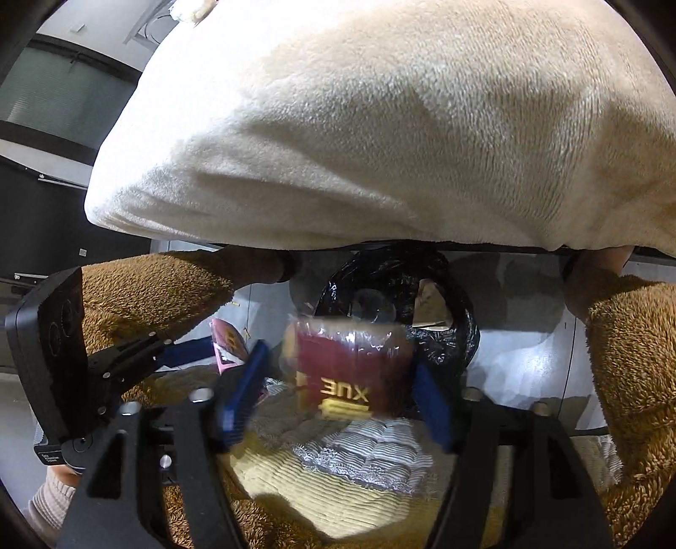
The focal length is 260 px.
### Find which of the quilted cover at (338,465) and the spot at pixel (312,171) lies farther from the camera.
I'd go with the quilted cover at (338,465).

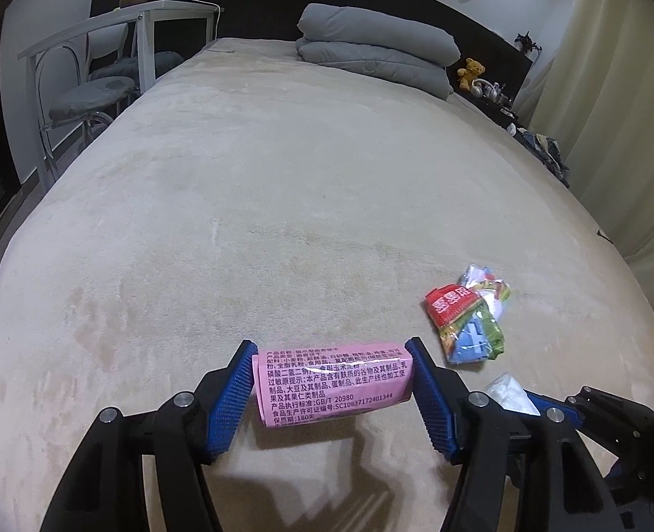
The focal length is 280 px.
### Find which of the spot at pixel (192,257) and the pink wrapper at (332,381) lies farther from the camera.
I'd go with the spot at pixel (192,257).

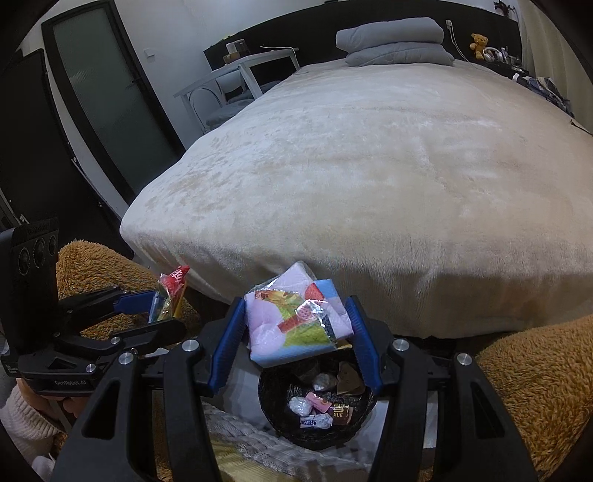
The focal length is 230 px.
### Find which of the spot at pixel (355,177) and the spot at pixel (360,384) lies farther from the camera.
I'd go with the spot at pixel (360,384).

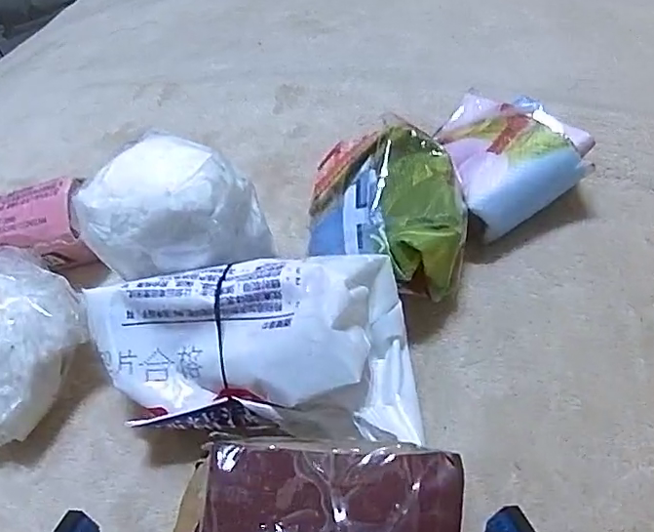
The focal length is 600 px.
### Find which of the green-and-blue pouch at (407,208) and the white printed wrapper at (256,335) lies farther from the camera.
I'd go with the green-and-blue pouch.

